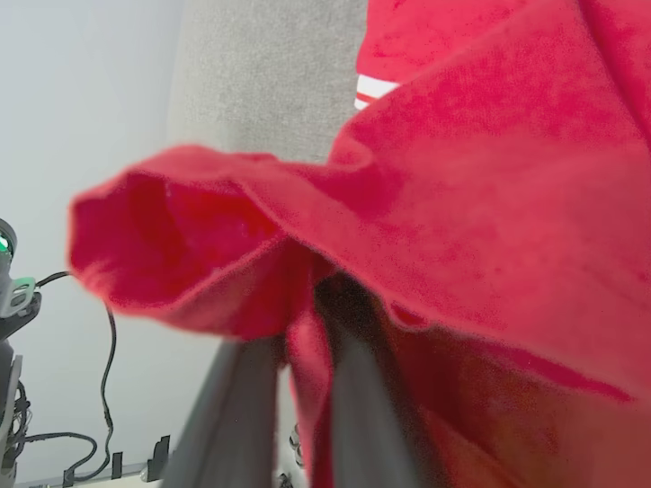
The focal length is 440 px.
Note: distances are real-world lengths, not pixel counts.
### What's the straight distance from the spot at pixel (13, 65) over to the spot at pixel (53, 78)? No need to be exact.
49 mm.

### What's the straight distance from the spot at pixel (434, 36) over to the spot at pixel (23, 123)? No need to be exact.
617 mm.

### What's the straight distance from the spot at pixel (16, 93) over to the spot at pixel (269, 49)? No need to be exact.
450 mm.

